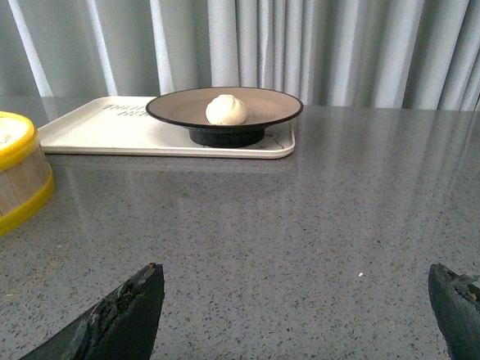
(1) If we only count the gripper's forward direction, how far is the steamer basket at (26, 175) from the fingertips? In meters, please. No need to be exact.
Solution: 0.20 m
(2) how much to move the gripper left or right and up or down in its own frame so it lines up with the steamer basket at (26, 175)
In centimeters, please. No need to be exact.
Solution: left 23 cm, down 6 cm
